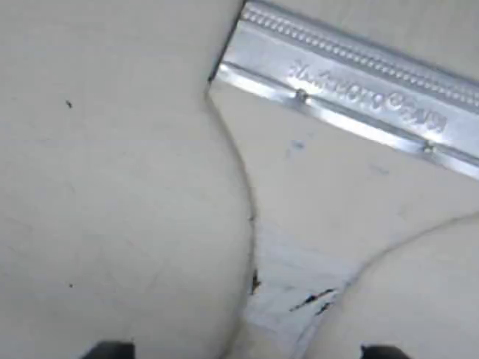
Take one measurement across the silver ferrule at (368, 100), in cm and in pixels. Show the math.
Real size ≈ 2.8 cm
Edge pixels: (356, 134), (388, 49)
Size in pixels = √((388 - 356)² + (134 - 49)²) = 91 px
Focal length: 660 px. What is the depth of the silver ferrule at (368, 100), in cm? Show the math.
Distance from the camera = focal length × real size / size in pixels = 660 × 2.8 / 91 = 20.3 cm
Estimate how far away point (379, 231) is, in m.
0.20
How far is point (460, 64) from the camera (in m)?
0.20
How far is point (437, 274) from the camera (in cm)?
19.8
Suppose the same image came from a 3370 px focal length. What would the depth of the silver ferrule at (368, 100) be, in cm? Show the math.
Distance from the camera = focal length × real size / size in pixels = 3370 × 2.8 / 91 = 103.7 cm
